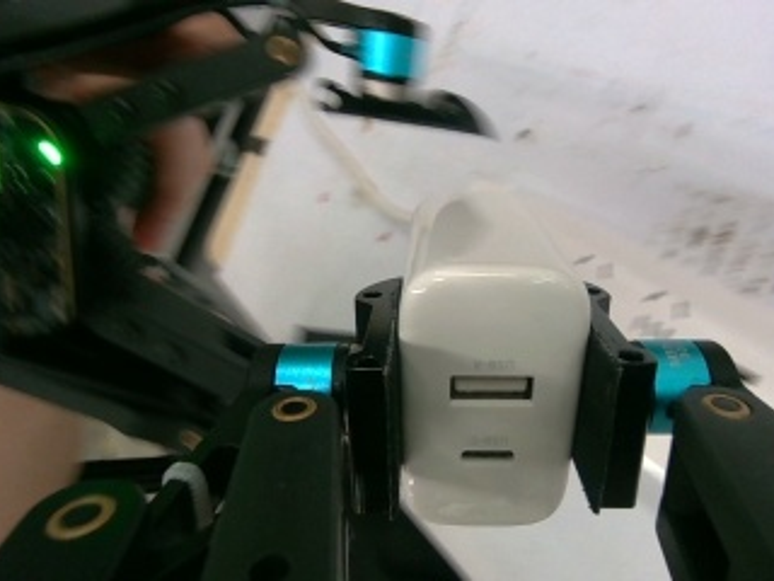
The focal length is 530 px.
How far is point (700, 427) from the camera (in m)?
0.066
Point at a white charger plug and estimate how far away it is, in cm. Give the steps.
Location: (497, 306)
Edges: (402, 354), (584, 354)
Size in the image = 584 − 402 = 182 px
True size ≈ 3.0 cm
Depth = focal length × true size ÷ size in the image = 530 × 3.0 ÷ 182 = 8.7 cm
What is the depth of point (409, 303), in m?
0.084
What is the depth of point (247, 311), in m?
0.520
